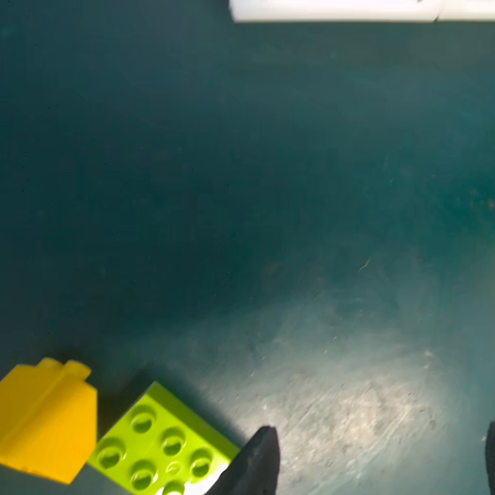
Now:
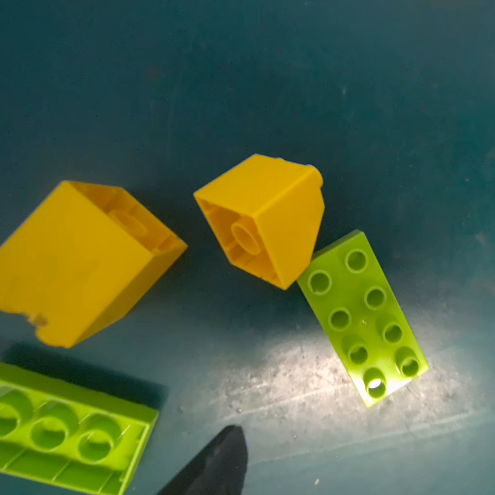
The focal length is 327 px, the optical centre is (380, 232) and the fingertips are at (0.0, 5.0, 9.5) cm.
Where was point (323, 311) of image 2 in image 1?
[123, 480]
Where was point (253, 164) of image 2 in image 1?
[9, 381]
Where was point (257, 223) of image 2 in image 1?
[1, 456]
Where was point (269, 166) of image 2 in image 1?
[23, 380]
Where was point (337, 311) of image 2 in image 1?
[137, 476]
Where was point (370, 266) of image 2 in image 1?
[158, 421]
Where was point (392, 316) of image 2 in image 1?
[199, 451]
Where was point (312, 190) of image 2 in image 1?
[74, 386]
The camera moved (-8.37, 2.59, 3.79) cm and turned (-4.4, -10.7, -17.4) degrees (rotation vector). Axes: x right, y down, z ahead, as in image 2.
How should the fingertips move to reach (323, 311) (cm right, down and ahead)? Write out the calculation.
In image 1: (123, 480)
Lens distortion: small
Without the rotation = (123, 480) rotated by (4.4, 10.7, 17.4) degrees = (171, 351)
Shift in x = 171 − 323 = -152 px
Pixels from centre = 171 − 380 = -209 px
Depth = (focal length × move right − pixels from centre × move ahead) / shift = (327 × (-8.37) − (-209) × 3.79) / (-152) = (-2736.99 − (-792.11)) / (-152) = -1944.88 / (-152) = 12.8 cm
Right of the camera ≈ -2.2 cm
Down from the camera ≈ 2.9 cm
Offset = (right, down, depth) − fingertips = (-2.2, 2.9, 12.8) − (0.0, 5.0, 9.5) = (-2.2, -2.1, 3.3) cm
Would closing now pinch that exact spot? no
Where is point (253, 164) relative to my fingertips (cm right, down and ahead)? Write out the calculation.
In image 1: (9, 381)
Lens distortion: small
Without the rotation = (9, 381) rotated by (4.4, 10.7, 17.4) degrees = (112, 243)
Shift in x = 112 − 253 = -141 px
Pixels from centre = 112 − 380 = -268 px
Depth = (focal length × move right − pixels from centre × move ahead) / shift = (327 × (-8.37) − (-268) × 3.79) / (-141) = (-2736.99 − (-1015.72)) / (-141) = -1721.27 / (-141) = 12.2 cm
Right of the camera ≈ -4.8 cm
Down from the camera ≈ -2.4 cm
Offset = (right, down, depth) − fingertips = (-4.8, -2.4, 12.2) − (0.0, 5.0, 9.5) = (-4.8, -7.4, 2.7) cm
Would closing now pinch that exact spot? no
